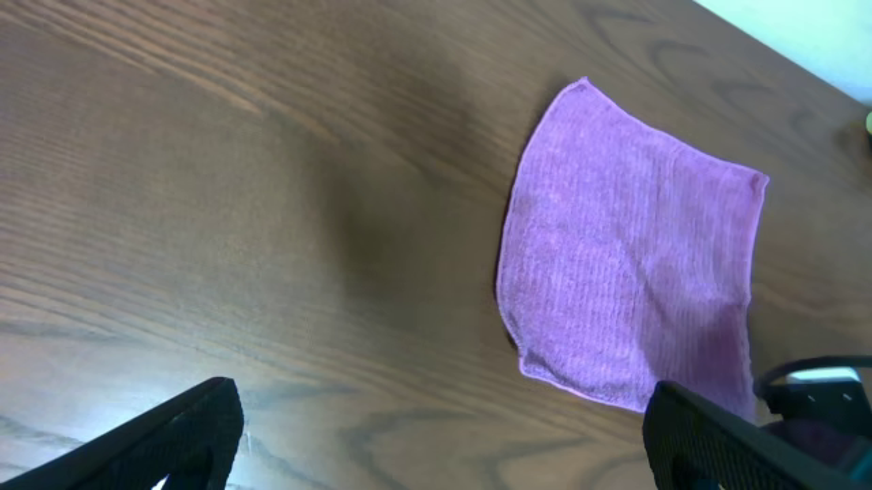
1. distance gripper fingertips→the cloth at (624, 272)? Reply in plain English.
Looks like 38.4 centimeters.
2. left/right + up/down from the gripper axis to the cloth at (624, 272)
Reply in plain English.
Go 18.1 centimeters right and 14.3 centimeters down.
